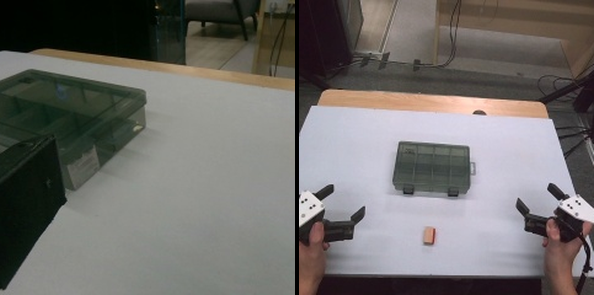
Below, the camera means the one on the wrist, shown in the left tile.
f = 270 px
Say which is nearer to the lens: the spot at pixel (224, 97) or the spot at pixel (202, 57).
spot at pixel (224, 97)
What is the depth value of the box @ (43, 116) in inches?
12
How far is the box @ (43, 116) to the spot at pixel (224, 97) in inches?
9
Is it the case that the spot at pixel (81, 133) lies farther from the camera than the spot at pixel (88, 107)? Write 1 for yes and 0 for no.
0
